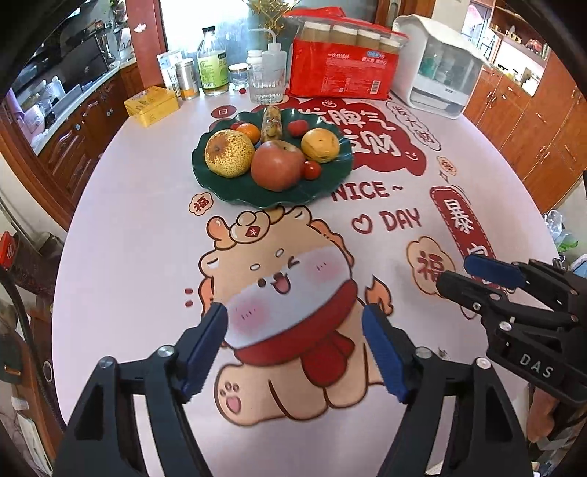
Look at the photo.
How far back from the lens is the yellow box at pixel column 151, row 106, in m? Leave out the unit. 0.364
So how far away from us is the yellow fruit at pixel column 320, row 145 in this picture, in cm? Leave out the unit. 28.4
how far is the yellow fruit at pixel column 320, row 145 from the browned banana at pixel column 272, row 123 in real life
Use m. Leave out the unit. 0.090
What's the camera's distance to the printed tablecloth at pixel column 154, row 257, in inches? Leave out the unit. 9.6
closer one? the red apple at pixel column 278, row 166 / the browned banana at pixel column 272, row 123 red apple
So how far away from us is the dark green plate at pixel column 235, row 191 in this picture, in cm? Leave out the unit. 27.8
